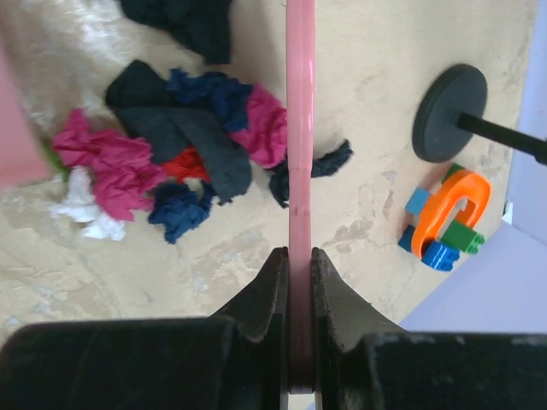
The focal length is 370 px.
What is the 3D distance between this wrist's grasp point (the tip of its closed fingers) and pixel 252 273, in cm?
21.2

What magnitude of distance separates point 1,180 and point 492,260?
2.343ft

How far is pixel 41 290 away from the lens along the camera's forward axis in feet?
0.831

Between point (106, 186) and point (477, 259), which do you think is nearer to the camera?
point (106, 186)

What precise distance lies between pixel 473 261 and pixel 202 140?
24.28 inches

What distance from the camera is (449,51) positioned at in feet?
1.162

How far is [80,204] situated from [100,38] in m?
0.097

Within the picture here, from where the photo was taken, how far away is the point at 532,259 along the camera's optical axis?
628 mm

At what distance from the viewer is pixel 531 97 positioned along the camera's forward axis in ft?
1.612

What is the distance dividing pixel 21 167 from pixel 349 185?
26.4 cm

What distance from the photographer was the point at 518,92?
0.464m

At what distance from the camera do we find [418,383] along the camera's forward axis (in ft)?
0.097

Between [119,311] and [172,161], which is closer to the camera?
[172,161]

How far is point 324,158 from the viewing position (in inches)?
12.44

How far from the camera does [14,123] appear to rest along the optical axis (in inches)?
7.98

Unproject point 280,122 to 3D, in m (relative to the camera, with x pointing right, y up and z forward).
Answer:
(0.006, 0.060, 0.270)

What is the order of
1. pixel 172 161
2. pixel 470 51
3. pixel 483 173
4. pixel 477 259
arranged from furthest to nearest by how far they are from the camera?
pixel 477 259 → pixel 483 173 → pixel 470 51 → pixel 172 161

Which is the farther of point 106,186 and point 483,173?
point 483,173

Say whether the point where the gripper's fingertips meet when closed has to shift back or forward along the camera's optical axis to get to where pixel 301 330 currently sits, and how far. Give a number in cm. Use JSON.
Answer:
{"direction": "back", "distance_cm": 3.7}

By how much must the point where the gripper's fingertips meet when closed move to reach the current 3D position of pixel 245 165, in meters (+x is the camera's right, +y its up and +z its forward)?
(-0.030, 0.056, 0.119)

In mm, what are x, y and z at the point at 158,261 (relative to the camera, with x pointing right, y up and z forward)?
(-87, -44, 291)

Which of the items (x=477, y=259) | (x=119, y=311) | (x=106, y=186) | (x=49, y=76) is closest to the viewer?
(x=49, y=76)

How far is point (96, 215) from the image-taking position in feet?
0.803

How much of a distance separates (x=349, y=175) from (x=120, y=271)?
0.718 feet

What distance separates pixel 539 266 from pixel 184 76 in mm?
680

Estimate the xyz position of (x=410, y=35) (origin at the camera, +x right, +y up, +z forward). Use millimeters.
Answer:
(121, 149, 318)

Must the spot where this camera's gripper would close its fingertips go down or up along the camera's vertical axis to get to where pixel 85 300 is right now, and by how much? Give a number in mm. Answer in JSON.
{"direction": "down", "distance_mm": 40}
